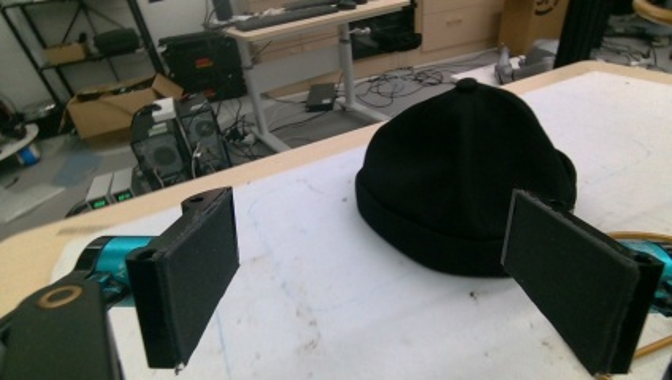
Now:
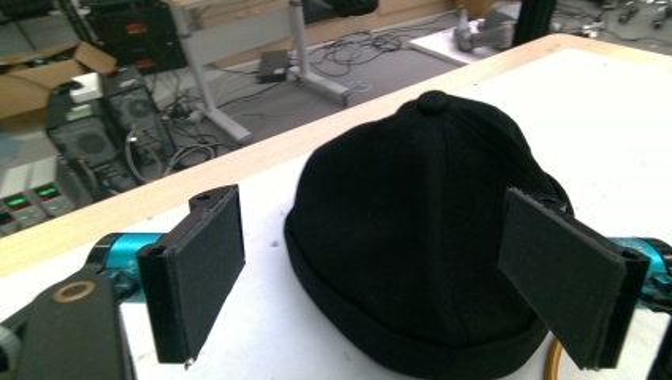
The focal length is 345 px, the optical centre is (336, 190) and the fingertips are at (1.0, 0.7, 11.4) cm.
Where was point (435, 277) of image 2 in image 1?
[466, 195]
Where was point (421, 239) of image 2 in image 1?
[456, 172]
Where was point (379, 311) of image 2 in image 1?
[427, 221]
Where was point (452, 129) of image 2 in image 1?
[480, 100]
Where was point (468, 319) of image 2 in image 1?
[489, 223]
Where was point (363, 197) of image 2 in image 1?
[416, 151]
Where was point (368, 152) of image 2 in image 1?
[420, 121]
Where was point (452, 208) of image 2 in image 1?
[479, 152]
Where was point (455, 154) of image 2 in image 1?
[482, 116]
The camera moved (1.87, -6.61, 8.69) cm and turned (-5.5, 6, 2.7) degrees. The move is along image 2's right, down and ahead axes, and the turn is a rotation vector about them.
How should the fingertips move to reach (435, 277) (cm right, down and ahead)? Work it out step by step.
Same point in image 1: (466, 195)
Lens distortion: small
With the camera's turn undone = (466, 195) rotated by (5.5, -6, -2.7) degrees = (426, 157)
Disparity in y = 157 - 277 = -120 px
Pixels from centre = 157 - 190 = -33 px
Depth = (focal length * move down - pixels from centre * move ahead) / disparity = (345 * (-6.61) - (-33) * 8.69) / (-120) = (-2280.45 - (-286.77)) / (-120) = -1993.68 / (-120) = 16.6 cm
Right of the camera = (x - centre x) * depth / focal length = (435 - 336) * 16.6 / 345 = 4.8 cm
Down from the camera = (y - centre y) * depth / focal length = (277 - 190) * 16.6 / 345 = 4.2 cm
From the fingertips = (right, down, depth) - fingertips = (4.8, 4.2, 16.6) - (1.0, 0.7, 11.4) = (3.8, 3.5, 5.2) cm
Between the fingers? no
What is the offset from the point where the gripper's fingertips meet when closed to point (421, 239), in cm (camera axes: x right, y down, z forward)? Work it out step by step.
Same point in image 1: (456, 172)
Lens distortion: small
With the camera's turn undone = (456, 172) rotated by (5.5, -6, -2.7) degrees = (416, 135)
Disparity in y = 135 - 239 = -104 px
Pixels from centre = 135 - 190 = -55 px
Depth = (focal length * move down - pixels from centre * move ahead) / disparity = (345 * (-6.61) - (-55) * 8.69) / (-104) = (-2280.45 - (-477.95)) / (-104) = -1802.5 / (-104) = 17.3 cm
Right of the camera = (x - centre x) * depth / focal length = (421 - 336) * 17.3 / 345 = 4.3 cm
Down from the camera = (y - centre y) * depth / focal length = (239 - 190) * 17.3 / 345 = 2.5 cm
From the fingertips = (right, down, depth) - fingertips = (4.3, 2.5, 17.3) - (1.0, 0.7, 11.4) = (3.3, 1.8, 5.9) cm
Between the fingers? no
